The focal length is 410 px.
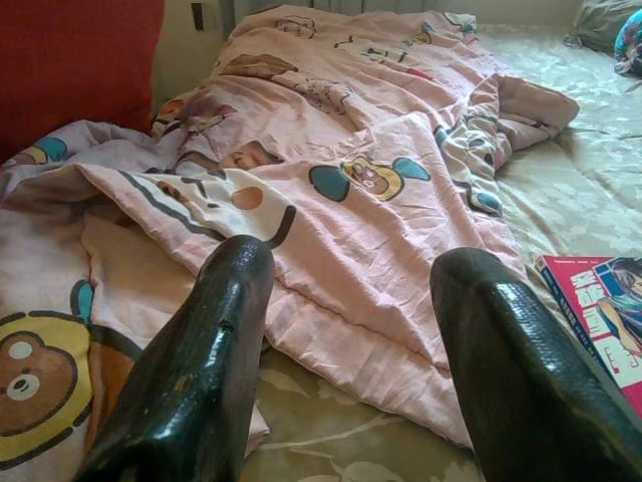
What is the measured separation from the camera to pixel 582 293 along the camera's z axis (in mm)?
399

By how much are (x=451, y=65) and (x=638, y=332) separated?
773 millimetres

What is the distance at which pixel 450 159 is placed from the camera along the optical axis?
1.763 ft

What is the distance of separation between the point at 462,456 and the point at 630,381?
16.0 centimetres

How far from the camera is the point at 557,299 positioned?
1.312ft

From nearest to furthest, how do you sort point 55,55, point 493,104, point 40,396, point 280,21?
1. point 40,396
2. point 55,55
3. point 493,104
4. point 280,21

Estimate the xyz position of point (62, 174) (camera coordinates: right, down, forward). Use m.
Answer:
(-0.179, -0.047, 0.278)

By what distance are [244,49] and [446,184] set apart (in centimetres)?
69.8

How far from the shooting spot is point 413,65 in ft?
3.03

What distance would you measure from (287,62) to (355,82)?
17.0 centimetres

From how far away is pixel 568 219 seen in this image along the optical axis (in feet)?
1.69

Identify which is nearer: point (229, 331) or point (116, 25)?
point (229, 331)

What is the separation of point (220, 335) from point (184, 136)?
628 millimetres

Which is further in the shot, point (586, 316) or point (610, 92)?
point (610, 92)

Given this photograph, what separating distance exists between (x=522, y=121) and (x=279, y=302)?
561 millimetres

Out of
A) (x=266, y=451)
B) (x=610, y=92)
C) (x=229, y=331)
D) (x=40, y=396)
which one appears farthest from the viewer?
(x=610, y=92)

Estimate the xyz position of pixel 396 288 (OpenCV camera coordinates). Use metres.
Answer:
(0.067, 0.042, 0.361)

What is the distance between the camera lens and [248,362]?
7.7 cm

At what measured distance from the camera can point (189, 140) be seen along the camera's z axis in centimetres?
59.3

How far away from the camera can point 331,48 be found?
985 mm

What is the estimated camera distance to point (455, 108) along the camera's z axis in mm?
633

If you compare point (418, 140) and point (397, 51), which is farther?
point (397, 51)

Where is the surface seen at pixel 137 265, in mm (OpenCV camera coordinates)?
(-129, 17, 282)
